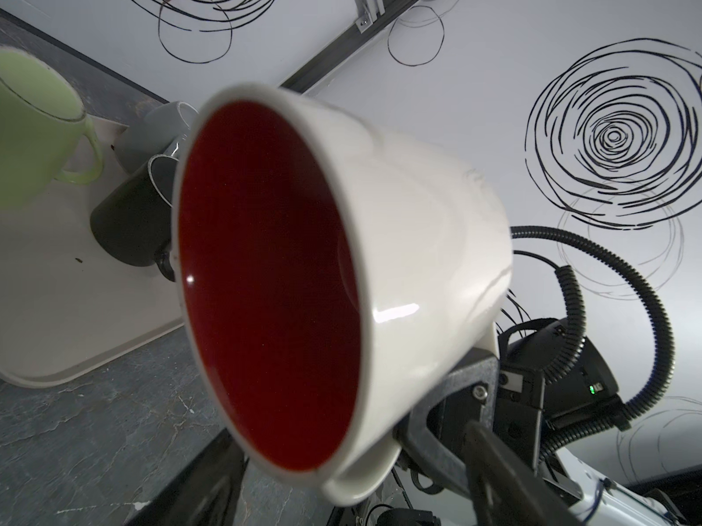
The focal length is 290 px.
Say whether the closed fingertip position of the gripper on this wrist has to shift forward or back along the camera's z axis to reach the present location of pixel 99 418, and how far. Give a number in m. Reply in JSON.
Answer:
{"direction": "forward", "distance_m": 0.160}

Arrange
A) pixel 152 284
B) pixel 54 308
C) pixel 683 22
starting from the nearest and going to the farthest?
pixel 54 308
pixel 152 284
pixel 683 22

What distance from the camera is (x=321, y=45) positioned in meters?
0.661

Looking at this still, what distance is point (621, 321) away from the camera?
536 millimetres

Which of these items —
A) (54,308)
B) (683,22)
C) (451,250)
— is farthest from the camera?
(683,22)

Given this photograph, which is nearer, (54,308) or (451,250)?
(451,250)

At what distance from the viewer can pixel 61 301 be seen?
26.8 centimetres

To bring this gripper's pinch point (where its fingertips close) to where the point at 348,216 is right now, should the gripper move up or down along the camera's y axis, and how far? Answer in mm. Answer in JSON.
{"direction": "up", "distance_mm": 59}

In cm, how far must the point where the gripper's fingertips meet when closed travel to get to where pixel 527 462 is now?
11.7

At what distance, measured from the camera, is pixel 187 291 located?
92mm

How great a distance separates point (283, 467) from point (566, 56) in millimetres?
765

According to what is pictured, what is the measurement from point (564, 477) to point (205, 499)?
301 millimetres

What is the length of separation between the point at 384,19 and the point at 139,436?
777mm

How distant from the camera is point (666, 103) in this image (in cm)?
51.0

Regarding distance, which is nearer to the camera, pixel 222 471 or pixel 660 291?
pixel 222 471

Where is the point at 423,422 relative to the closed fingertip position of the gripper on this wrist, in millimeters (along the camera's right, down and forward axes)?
(26, 5, 16)

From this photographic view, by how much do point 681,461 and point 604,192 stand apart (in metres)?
0.480

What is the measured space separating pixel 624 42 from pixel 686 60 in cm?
10.0

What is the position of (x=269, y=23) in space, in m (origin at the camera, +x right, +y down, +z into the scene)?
(-0.152, -0.421, 0.559)

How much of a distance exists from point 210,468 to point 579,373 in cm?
22.7

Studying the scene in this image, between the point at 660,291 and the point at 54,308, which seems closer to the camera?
the point at 54,308

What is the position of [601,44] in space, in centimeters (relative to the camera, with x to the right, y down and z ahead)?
(46.3, -37.8, 53.6)

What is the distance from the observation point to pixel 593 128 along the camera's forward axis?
1.781ft

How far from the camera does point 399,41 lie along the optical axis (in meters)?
0.647

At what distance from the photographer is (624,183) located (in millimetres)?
531

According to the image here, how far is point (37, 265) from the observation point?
266 millimetres

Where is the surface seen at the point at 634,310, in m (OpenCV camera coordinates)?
(0.523, 0.081, 0.530)
